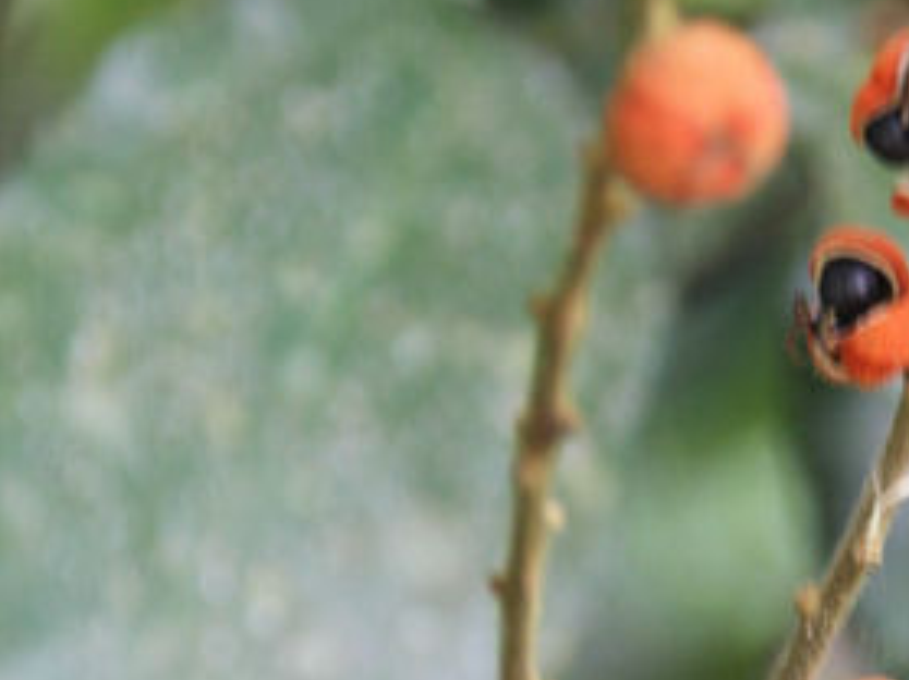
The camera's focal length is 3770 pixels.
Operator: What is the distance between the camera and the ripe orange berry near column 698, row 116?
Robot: 25.6 centimeters
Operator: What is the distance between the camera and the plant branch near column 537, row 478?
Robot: 26.4 centimeters
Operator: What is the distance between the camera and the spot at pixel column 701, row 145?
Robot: 25.6 centimeters
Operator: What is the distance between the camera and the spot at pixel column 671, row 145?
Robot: 25.6 centimeters
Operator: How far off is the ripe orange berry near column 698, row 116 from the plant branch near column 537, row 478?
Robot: 2.8 centimeters
